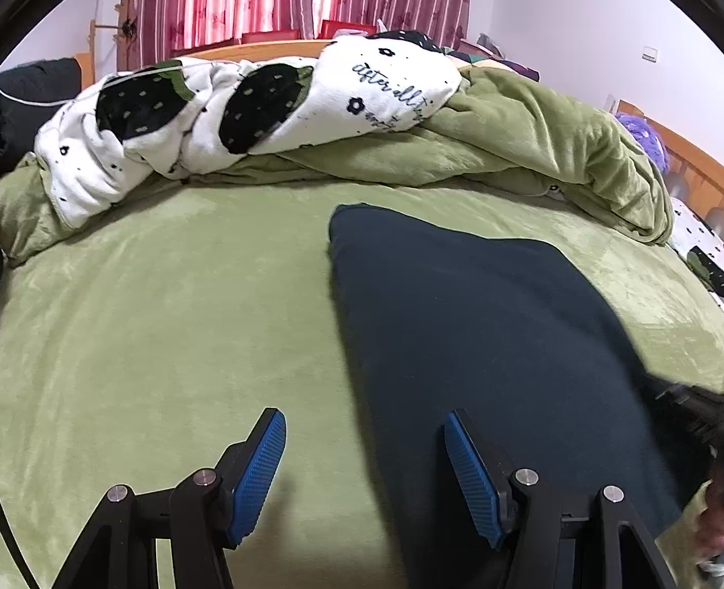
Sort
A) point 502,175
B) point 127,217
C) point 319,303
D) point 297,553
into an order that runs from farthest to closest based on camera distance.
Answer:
point 502,175 > point 127,217 > point 319,303 > point 297,553

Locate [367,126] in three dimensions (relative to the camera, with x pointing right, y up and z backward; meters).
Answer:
(0.008, 0.249, -0.422)

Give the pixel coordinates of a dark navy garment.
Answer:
(474, 347)

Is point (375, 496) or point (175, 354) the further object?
point (175, 354)

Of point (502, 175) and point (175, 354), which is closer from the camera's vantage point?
point (175, 354)

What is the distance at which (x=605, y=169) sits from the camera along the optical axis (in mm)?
453

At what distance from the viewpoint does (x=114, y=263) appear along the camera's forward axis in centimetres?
30.9

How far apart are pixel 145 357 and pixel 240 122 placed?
348 millimetres

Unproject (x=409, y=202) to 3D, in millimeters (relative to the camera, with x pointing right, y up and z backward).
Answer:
(68, 135, -446)

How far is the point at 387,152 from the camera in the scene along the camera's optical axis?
454 mm

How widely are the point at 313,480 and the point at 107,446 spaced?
156mm

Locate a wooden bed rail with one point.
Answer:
[720, 192]

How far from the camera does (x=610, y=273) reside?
0.389 metres

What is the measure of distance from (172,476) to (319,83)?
45.9 centimetres

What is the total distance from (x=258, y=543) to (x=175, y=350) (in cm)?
16.3

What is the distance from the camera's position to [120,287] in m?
0.275

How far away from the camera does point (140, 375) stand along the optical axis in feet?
0.660

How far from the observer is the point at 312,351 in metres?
0.236

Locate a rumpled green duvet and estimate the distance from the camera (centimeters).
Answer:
(550, 145), 44.1 centimeters

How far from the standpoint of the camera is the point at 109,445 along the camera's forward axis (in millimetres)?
153
